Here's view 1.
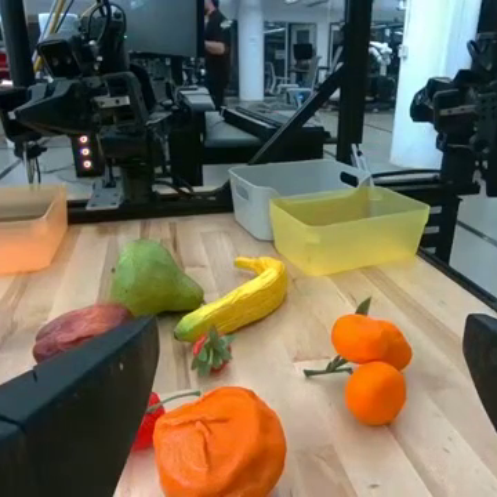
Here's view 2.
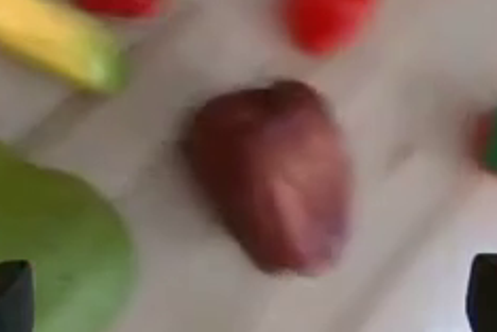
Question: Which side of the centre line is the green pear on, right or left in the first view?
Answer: left

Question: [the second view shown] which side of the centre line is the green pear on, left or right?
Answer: left

